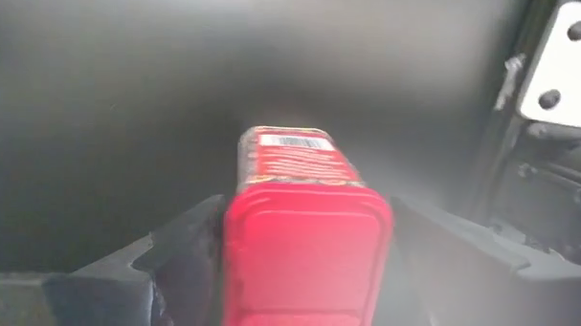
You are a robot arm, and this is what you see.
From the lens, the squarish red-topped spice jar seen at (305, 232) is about 86 mm away.
